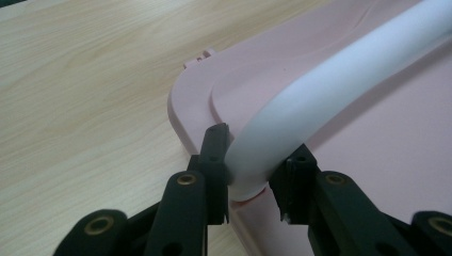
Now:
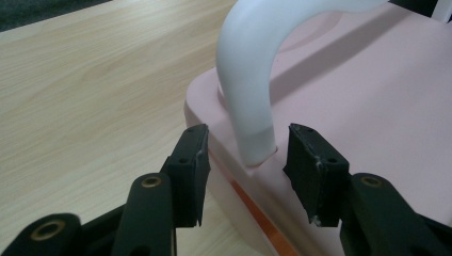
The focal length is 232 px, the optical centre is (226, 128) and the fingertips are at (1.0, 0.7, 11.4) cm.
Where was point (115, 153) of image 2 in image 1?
[99, 147]
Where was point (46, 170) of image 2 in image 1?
[24, 164]
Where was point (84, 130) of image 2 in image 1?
[67, 122]
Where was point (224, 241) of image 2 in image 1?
[221, 241]
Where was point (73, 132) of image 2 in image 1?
[54, 124]
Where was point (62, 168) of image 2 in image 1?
[41, 162]
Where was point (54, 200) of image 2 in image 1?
[32, 197]
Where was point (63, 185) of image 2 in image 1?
[42, 181]
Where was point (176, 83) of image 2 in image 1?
[168, 72]
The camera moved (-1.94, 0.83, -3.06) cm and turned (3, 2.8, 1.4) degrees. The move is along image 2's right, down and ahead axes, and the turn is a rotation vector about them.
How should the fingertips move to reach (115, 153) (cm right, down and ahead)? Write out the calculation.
In image 1: (99, 147)
Lens distortion: small
Corrected for the turn = (99, 147) rotated by (-3, -2.8, -1.4) degrees = (84, 163)
Parallax in x = 84 - 115 = -31 px
Pixels from centre = 84 - 226 = -142 px
Depth = (focal length × move right - pixels from centre × move ahead) / parallax = (232 × (-1.94) - (-142) × (-3.06)) / (-31) = (-450.08 - 434.52) / (-31) = -884.6 / (-31) = 28.5 cm
Right of the camera = (x - centre x) × depth / focal length = (115 - 226) × 28.5 / 232 = -13.6 cm
Down from the camera = (y - centre y) × depth / focal length = (153 - 128) × 28.5 / 232 = 3.1 cm
From the fingertips = (right, down, depth) - fingertips = (-13.6, 3.1, 28.5) - (1.0, 0.7, 11.4) = (-14.6, 2.4, 17.1) cm
Between the fingers? no
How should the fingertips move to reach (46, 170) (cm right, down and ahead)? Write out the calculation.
In image 1: (24, 164)
Lens distortion: small
Corrected for the turn = (24, 164) rotated by (-3, -2.8, -1.4) degrees = (2, 184)
Parallax in x = 2 - 46 = -44 px
Pixels from centre = 2 - 226 = -224 px
Depth = (focal length × move right - pixels from centre × move ahead) / parallax = (232 × (-1.94) - (-224) × (-3.06)) / (-44) = (-450.08 - 685.44) / (-44) = -1135.52 / (-44) = 25.8 cm
Right of the camera ≈ -20.2 cm
Down from the camera ≈ 4.7 cm
From the fingertips = (right, down, depth) - fingertips = (-20.2, 4.7, 25.8) - (1.0, 0.7, 11.4) = (-21.2, 4.0, 14.4) cm
Between the fingers? no
